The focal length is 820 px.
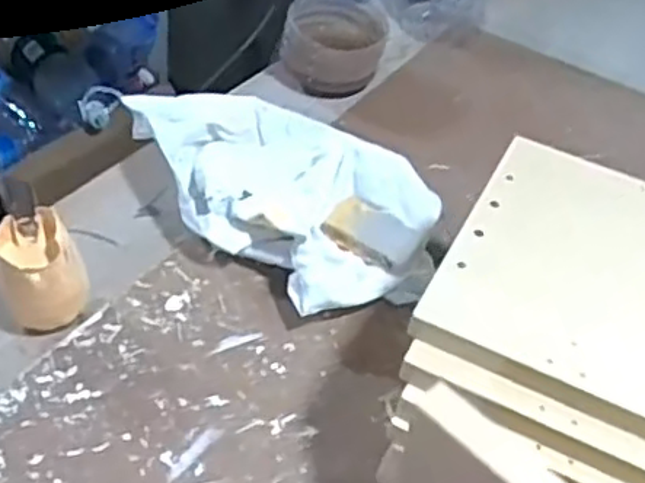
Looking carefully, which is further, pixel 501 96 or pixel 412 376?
pixel 501 96

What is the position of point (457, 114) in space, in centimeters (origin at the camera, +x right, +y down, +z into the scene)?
(13.9, -13.1, 84.3)

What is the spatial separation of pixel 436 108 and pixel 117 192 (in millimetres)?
347

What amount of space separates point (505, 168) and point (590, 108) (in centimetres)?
35.1

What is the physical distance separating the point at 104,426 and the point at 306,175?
0.880 feet

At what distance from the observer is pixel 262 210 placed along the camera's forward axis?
0.60 metres

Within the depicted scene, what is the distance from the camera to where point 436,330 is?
42.6 cm

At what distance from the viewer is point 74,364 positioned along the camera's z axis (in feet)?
1.79

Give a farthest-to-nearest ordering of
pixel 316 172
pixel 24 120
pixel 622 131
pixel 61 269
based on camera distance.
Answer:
pixel 24 120
pixel 622 131
pixel 316 172
pixel 61 269

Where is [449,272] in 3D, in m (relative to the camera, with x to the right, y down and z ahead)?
(0.071, 0.017, 0.455)

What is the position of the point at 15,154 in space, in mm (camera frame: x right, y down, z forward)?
(-511, -144, 1365)

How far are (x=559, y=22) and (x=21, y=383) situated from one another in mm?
835

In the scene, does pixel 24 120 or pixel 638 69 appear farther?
pixel 24 120

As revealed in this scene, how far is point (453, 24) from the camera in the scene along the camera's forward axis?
97.8 centimetres

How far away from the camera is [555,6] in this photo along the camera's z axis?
42.85 inches

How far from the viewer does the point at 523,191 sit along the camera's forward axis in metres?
0.52

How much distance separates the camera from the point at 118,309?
0.59 m

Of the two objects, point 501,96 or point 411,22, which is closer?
point 501,96

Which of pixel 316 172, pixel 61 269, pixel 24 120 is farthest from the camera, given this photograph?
pixel 24 120

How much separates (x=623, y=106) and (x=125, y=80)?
108.4 centimetres

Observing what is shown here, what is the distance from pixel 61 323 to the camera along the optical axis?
55.9cm

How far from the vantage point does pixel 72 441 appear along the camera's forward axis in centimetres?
50.2

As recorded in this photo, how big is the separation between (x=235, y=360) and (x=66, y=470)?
0.439 ft
